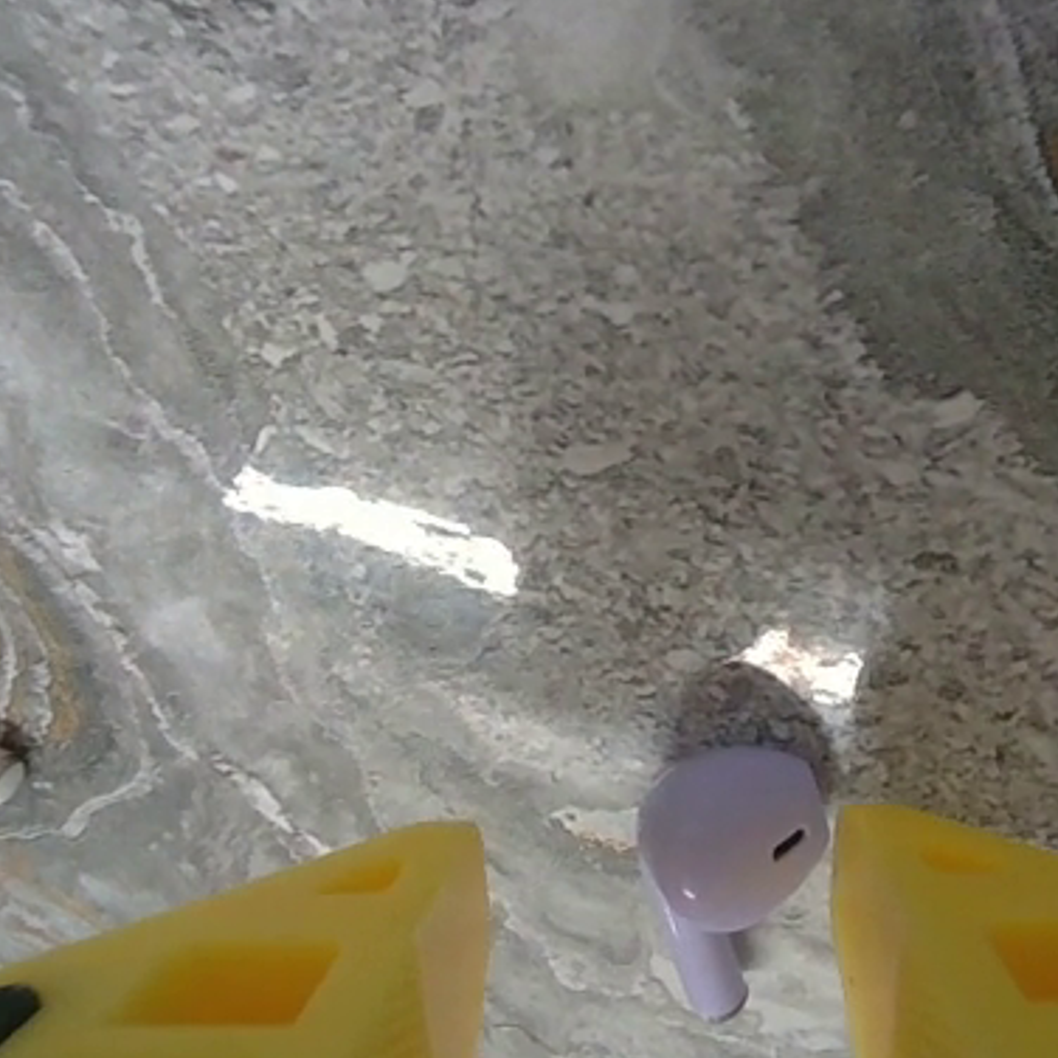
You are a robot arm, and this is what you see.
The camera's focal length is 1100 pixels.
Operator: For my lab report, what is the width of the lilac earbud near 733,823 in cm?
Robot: roughly 1.4 cm
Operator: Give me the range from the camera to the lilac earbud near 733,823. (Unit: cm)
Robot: roughly 9.4 cm
